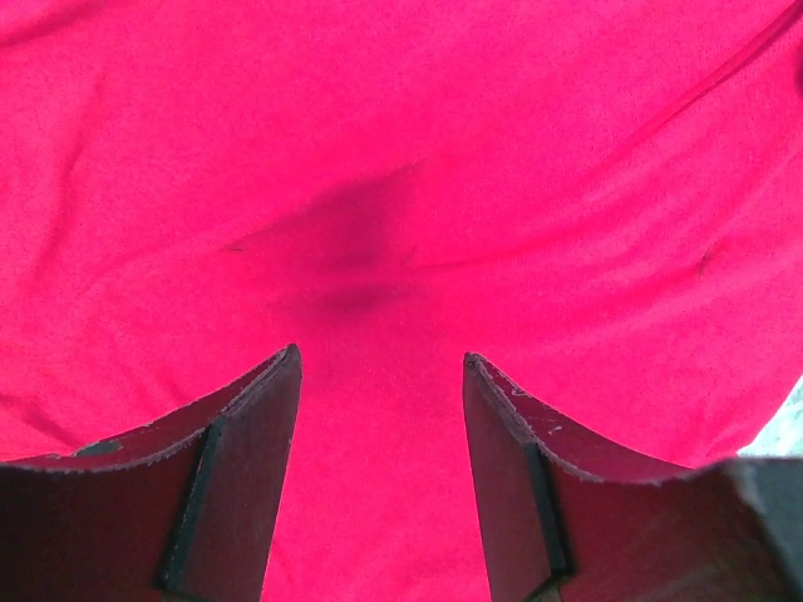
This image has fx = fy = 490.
Depth to the red cloth at (392,187), please. Answer in centimetres. Roughly is fine.
About 23 cm
